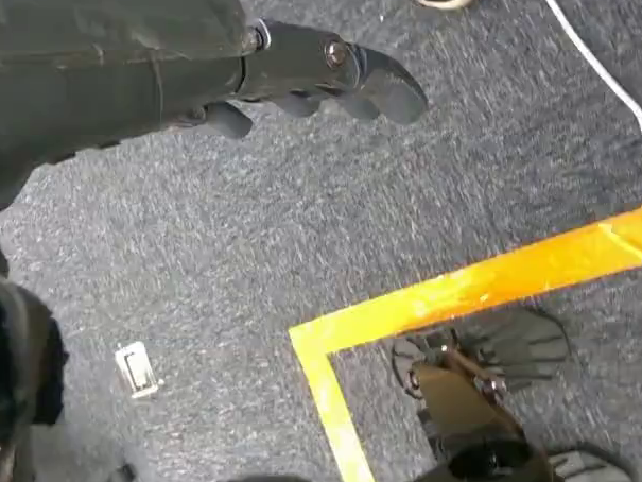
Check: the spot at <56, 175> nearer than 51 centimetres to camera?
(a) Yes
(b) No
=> (b)
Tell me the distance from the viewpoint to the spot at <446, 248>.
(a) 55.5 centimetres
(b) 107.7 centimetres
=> (a)
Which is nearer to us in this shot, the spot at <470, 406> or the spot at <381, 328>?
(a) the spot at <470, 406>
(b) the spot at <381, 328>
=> (a)
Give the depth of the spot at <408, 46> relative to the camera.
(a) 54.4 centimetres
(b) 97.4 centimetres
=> (a)
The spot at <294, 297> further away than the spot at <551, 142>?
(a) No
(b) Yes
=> (b)
